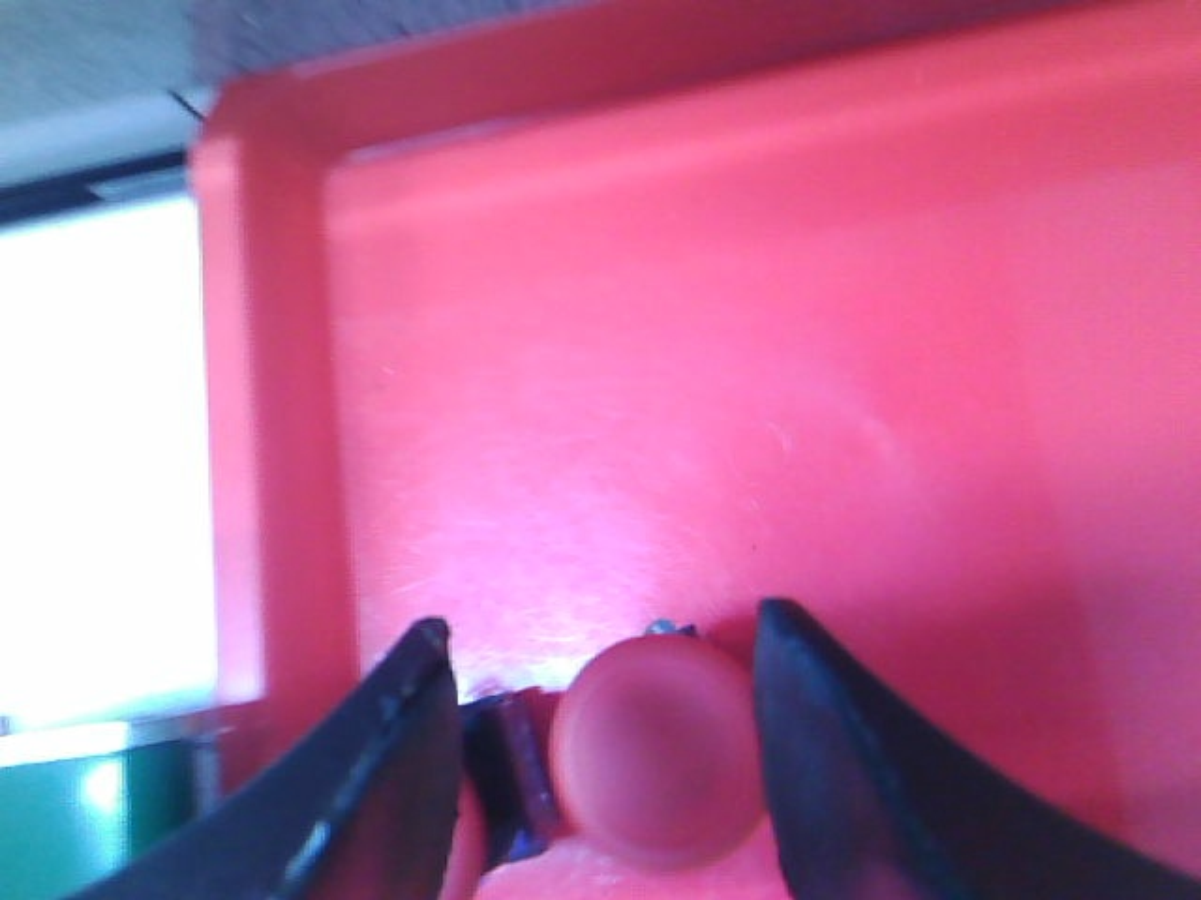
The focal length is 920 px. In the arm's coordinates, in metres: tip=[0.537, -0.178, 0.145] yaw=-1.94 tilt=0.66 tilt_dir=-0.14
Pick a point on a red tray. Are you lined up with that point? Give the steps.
Red tray: at (614, 323)
Where the gripper would land, going straight down: (661, 685)
Offset right in the image: about -0.019 m
Offset up in the image: about 0.098 m
Image right, in the arm's axes = (cos(yaw), sin(yaw)) = (cos(-1.94), sin(-1.94)) = (-0.361, -0.933)
Image up, in the arm's axes = (-sin(yaw), cos(yaw)) = (0.933, -0.361)
Move = offset right * image right + offset up * image up = -0.019 * (-0.361, -0.933) + 0.098 * (0.933, -0.361) = (0.098, -0.018) m
Goal = tip + move = (0.537, -0.178) + (0.098, -0.018) = (0.635, -0.196) m
Length of the move = sqrt(0.098^2 + (-0.018)^2) = 0.100 m
Lined up (within 0.02 m)? 0.100 >= 0.02, so no
